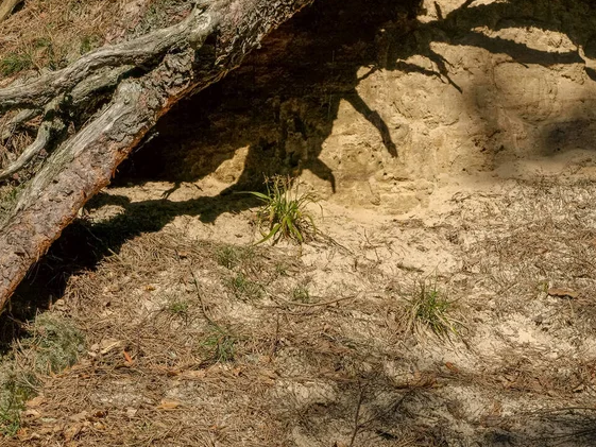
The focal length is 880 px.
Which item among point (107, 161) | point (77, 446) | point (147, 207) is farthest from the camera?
point (147, 207)

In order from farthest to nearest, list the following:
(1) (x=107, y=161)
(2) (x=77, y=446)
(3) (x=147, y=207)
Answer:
(3) (x=147, y=207)
(1) (x=107, y=161)
(2) (x=77, y=446)

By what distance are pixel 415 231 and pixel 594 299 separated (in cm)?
135

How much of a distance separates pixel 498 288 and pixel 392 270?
0.74 meters

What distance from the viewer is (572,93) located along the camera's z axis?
6937 millimetres

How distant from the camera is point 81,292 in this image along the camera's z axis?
5.46 m

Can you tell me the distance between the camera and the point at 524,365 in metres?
5.44

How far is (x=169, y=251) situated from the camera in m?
5.87

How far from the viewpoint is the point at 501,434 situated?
187 inches

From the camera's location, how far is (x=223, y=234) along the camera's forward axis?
6.27 m

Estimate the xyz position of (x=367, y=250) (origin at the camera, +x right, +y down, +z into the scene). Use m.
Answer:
(0.50, 0.19, 6.34)

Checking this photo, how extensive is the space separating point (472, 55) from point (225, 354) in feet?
10.6

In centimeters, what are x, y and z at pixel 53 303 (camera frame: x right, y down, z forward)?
(-150, 49, 540)

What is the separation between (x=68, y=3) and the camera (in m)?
6.80

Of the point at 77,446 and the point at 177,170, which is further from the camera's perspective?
the point at 177,170

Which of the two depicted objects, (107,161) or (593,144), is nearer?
(107,161)

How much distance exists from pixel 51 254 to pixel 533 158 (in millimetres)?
3681

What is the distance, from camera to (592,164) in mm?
6772

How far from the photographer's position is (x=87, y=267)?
565cm

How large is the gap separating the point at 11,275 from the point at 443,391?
254cm

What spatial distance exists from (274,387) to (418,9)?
341 centimetres

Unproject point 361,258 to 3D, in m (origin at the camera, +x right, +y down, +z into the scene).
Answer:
(0.45, 0.25, 6.26)

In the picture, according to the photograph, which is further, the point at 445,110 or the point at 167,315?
the point at 445,110
